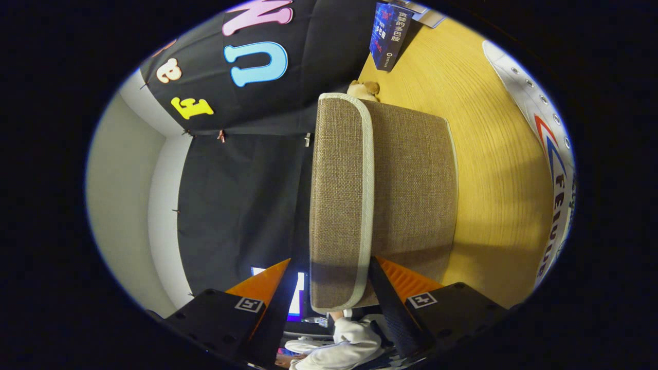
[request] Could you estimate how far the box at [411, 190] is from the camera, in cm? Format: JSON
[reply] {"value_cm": 15.1}
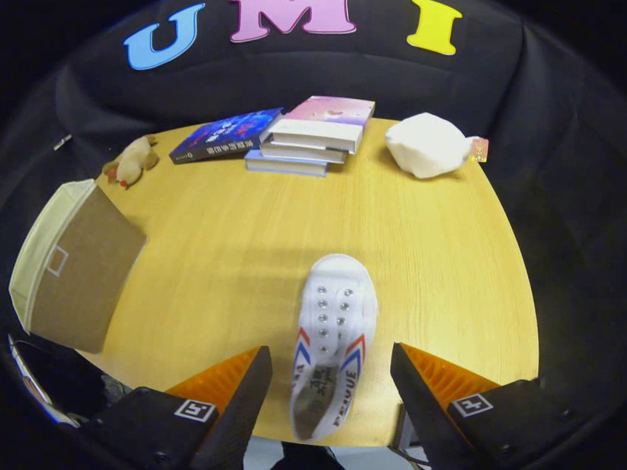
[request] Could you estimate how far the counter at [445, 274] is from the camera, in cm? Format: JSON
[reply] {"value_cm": 29.6}
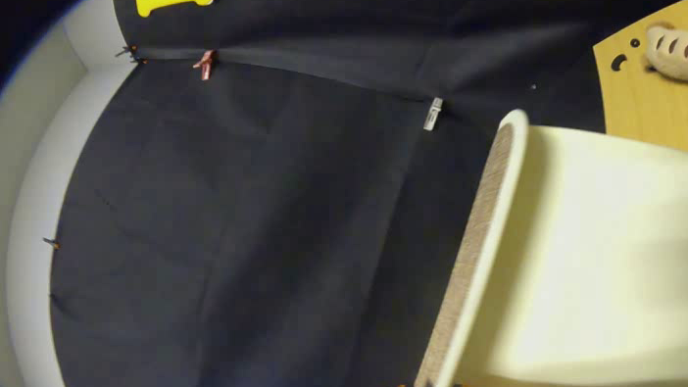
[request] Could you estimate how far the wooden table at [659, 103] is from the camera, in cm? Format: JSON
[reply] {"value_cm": 29.1}
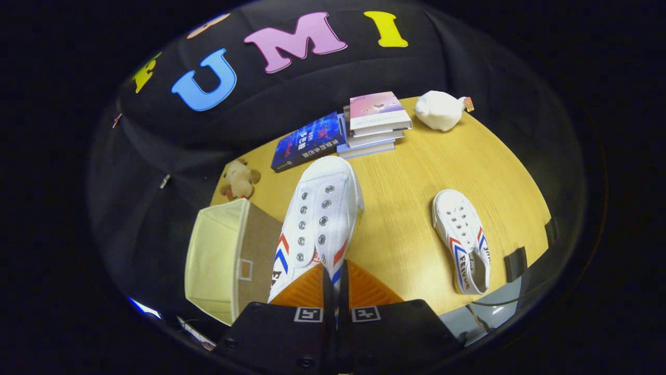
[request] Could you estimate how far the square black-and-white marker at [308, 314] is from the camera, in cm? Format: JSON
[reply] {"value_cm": 6.2}
